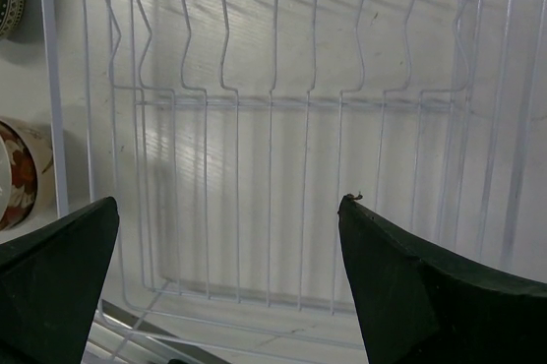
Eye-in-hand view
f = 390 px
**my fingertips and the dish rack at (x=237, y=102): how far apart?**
Approximately 0.221 m

